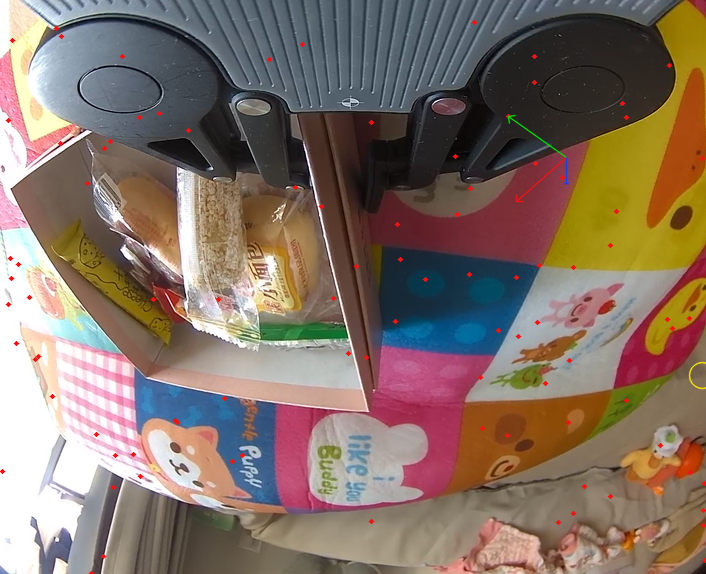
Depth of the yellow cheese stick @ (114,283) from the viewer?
7.3 inches

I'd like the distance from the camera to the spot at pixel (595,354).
11.1 inches

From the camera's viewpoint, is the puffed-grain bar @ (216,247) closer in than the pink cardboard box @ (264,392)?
yes

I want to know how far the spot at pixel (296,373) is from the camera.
8.2 inches

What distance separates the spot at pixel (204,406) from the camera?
13.4 inches

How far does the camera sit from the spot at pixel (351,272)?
4.9 inches

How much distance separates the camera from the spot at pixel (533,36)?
1.5 inches

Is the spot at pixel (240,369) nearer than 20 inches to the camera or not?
yes

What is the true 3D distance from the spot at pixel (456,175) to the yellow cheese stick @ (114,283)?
8.9 inches

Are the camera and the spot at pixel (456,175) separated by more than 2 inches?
yes

